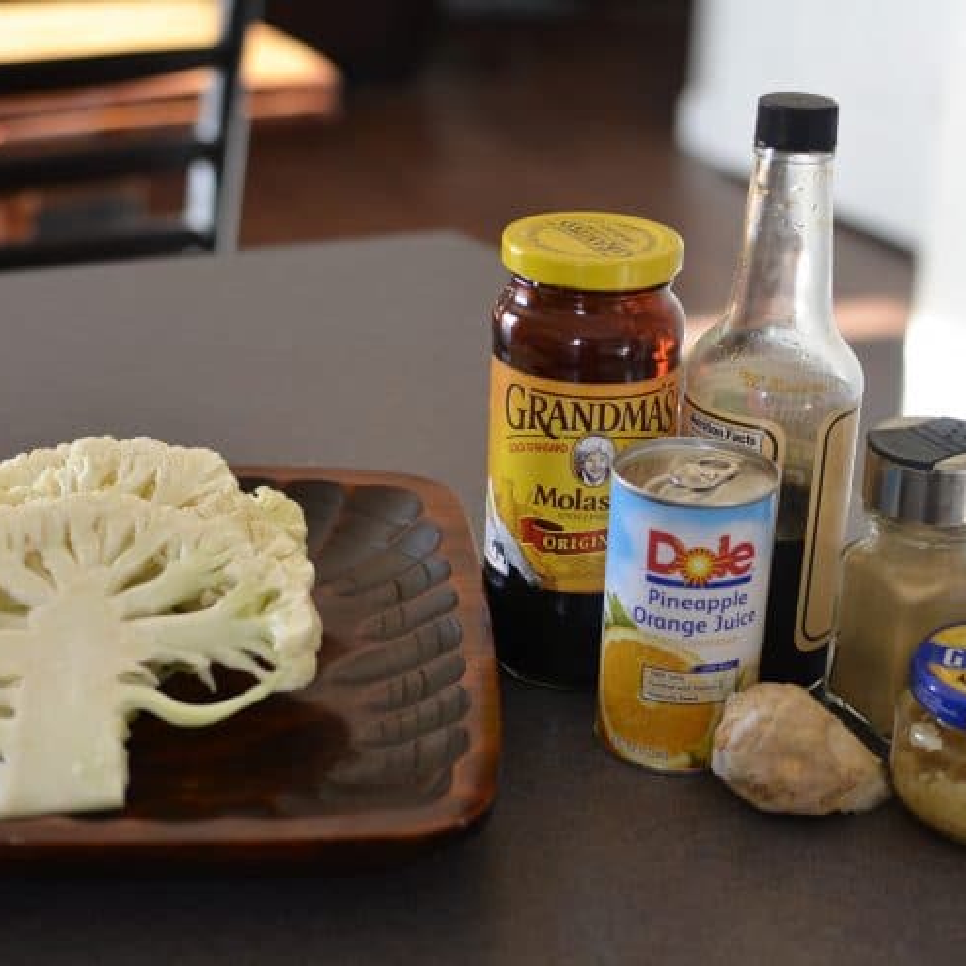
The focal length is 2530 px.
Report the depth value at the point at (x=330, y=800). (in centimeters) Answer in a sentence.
It's 77.1 centimeters away.
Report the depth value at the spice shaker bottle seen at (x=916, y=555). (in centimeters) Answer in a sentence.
It's 81.6 centimeters away.
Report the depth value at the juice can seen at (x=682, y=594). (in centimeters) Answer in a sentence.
It's 78.6 centimeters away.
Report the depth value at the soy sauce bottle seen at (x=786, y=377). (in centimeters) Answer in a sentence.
It's 82.8 centimeters away.
